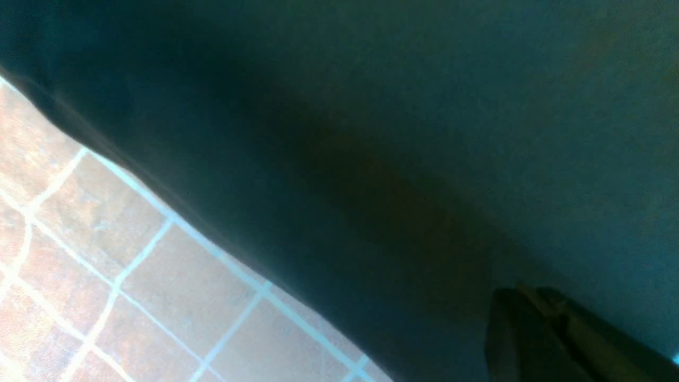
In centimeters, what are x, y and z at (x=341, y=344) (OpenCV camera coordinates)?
(-0.3, 5.7, 18.8)

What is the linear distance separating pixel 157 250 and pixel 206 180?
6.0cm

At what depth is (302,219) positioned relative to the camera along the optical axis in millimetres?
157

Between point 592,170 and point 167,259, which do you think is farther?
point 167,259

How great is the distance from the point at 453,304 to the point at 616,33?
90mm

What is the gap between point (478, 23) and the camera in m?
0.138

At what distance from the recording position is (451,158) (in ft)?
0.485

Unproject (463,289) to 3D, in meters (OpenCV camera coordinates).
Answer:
(0.036, 0.028, 0.151)

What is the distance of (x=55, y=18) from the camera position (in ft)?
0.531

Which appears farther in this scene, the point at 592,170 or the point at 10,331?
the point at 10,331

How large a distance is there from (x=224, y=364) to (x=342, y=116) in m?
0.118

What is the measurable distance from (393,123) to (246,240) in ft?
0.208

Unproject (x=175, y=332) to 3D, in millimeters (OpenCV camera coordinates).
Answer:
(-74, 56, 205)

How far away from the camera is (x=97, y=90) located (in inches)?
6.47

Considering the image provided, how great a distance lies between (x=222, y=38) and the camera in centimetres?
15.3

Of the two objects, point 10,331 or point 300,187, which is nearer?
point 300,187

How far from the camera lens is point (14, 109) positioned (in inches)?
8.24

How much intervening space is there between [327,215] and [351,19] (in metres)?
0.061

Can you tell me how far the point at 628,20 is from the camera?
131mm

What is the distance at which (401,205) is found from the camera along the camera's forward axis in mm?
151

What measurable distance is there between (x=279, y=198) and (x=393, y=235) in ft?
0.128
